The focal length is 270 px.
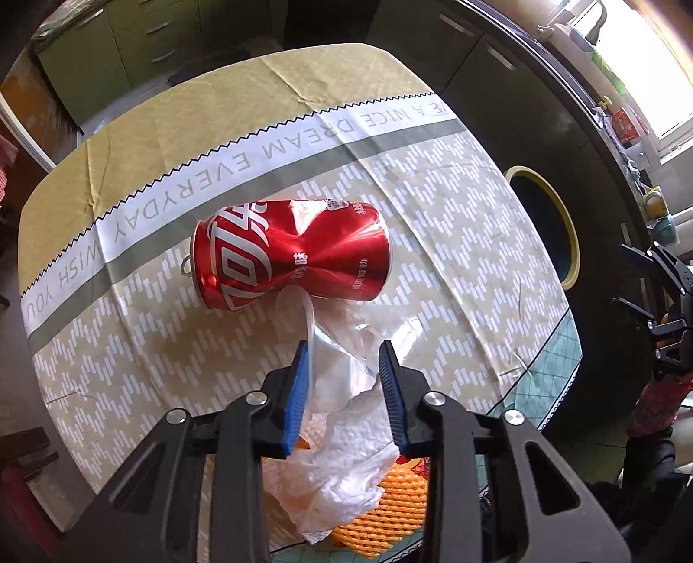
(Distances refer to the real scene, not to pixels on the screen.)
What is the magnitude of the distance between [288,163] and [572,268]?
1.624 ft

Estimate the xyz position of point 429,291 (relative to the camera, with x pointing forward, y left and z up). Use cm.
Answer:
(21.4, -7.1, -0.7)

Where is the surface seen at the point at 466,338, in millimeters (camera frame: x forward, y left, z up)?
(213, -107, -49)

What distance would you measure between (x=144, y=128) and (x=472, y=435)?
344 millimetres

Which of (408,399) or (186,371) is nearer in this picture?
(408,399)

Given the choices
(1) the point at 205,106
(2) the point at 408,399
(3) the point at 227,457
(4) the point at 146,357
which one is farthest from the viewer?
(1) the point at 205,106

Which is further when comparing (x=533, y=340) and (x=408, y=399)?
(x=533, y=340)

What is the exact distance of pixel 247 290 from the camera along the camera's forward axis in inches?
4.94

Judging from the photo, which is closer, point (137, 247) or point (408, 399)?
point (408, 399)

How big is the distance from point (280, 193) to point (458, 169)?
0.624 feet

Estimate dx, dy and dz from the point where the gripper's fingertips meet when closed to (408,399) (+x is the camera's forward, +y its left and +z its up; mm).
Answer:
(-51, -21, -3)

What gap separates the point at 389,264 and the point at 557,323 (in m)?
0.268

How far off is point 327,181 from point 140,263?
171 mm

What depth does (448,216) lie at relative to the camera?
0.773ft

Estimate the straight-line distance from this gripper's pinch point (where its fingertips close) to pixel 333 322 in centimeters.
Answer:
4.8

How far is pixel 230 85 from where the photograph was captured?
8.56 inches

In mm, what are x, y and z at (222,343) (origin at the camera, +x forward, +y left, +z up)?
(170, 86, -42)

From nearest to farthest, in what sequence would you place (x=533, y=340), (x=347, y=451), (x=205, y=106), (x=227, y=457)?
(x=227, y=457) < (x=347, y=451) < (x=205, y=106) < (x=533, y=340)

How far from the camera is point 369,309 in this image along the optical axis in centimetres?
19.9

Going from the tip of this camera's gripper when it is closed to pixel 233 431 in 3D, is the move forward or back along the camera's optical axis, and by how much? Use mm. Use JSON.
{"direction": "back", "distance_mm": 71}

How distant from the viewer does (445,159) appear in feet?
0.830

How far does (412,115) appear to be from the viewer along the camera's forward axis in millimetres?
259

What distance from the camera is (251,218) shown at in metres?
0.126

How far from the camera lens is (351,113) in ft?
0.783

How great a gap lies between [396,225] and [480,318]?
114 millimetres

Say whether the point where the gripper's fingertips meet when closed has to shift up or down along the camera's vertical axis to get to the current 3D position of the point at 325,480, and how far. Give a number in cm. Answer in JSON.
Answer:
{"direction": "down", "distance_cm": 6.8}

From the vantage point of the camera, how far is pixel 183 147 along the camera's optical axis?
0.192 m
